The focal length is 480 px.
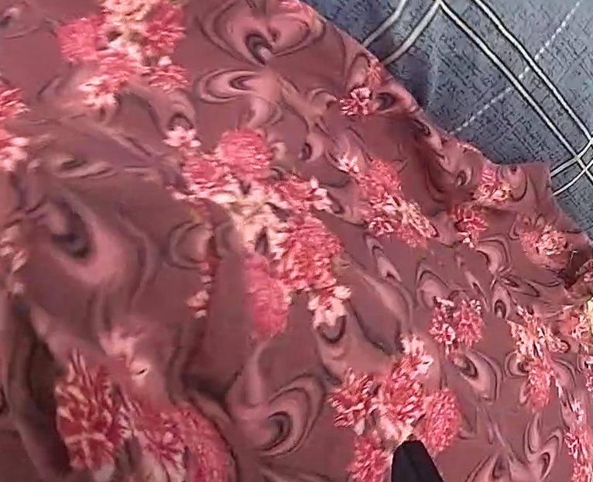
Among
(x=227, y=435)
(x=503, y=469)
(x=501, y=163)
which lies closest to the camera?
(x=227, y=435)

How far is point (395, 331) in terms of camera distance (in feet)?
0.59

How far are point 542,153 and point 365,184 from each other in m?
0.12

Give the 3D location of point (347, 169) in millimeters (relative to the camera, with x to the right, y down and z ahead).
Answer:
(23, -33, 215)

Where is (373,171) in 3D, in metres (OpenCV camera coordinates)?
(0.037, -0.034, 0.227)

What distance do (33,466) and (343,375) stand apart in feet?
0.33

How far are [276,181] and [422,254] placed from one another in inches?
3.32

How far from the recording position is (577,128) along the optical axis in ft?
0.81

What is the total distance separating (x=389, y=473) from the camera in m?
0.15

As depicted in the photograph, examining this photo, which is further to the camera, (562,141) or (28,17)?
(562,141)

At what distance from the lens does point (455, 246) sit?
0.25 metres

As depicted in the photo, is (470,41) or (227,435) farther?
(470,41)

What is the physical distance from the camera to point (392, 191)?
23.2 centimetres

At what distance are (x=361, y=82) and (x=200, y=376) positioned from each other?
155mm

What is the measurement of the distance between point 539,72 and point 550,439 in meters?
0.20

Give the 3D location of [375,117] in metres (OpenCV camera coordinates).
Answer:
(0.038, -0.061, 0.225)

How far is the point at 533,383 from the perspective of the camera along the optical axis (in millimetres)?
231

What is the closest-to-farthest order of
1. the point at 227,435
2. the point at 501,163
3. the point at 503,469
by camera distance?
the point at 227,435 < the point at 503,469 < the point at 501,163

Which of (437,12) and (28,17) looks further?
(437,12)

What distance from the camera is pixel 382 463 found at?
149 mm

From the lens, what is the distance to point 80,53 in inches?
5.92

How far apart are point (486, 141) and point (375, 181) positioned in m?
0.08

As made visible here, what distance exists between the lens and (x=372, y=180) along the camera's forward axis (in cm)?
22.5
